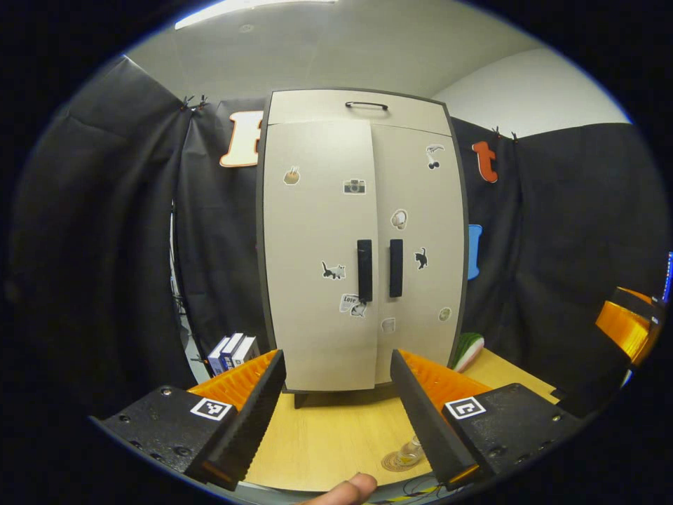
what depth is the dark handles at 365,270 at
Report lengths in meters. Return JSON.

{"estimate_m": 0.451}

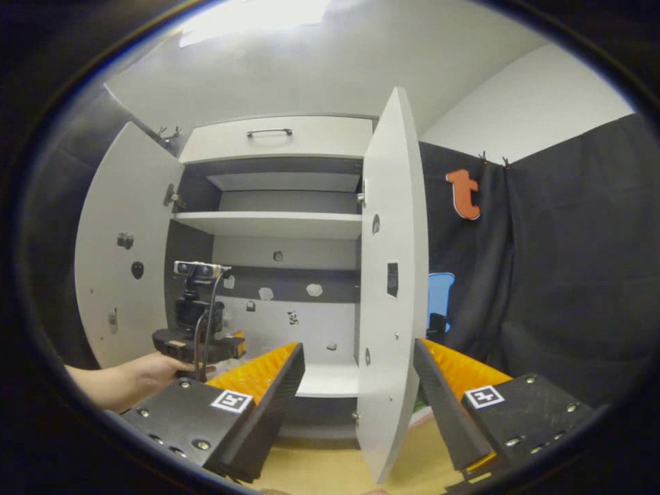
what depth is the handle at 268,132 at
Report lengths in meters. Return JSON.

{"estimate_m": 0.475}

